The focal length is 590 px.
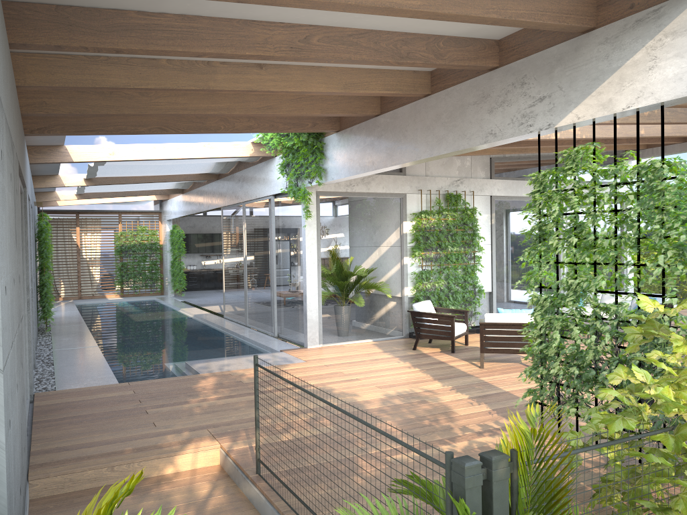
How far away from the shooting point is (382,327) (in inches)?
423

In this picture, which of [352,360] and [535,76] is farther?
[352,360]

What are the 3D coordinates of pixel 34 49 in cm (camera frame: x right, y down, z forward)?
(-209, -141, 403)

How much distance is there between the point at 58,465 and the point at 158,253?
696 inches

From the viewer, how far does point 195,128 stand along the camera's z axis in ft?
25.6

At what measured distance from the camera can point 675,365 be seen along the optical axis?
3327 millimetres

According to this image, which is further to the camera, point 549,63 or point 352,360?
point 352,360

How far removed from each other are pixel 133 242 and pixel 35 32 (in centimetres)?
1830

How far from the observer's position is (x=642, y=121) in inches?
332

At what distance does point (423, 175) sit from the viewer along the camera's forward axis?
36.3 feet

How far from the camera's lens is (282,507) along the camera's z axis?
396 centimetres

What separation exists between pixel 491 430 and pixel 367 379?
2369 mm

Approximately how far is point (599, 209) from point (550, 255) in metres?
0.67

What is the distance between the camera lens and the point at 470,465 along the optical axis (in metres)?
2.23

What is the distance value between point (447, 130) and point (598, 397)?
4212mm

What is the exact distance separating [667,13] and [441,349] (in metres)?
6.42

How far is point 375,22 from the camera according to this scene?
4895 millimetres

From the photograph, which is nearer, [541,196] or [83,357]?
[541,196]

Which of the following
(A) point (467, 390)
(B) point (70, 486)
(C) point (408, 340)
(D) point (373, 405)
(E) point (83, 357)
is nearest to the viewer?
(B) point (70, 486)

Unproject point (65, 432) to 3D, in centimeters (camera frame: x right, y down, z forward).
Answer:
(-265, 167, 568)

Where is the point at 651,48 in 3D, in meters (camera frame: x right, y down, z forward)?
(2.20, -1.49, 4.25)

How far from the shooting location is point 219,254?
81.2 ft

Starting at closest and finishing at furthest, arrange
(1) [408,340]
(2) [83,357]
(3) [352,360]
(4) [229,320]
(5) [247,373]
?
(5) [247,373] → (3) [352,360] → (2) [83,357] → (1) [408,340] → (4) [229,320]
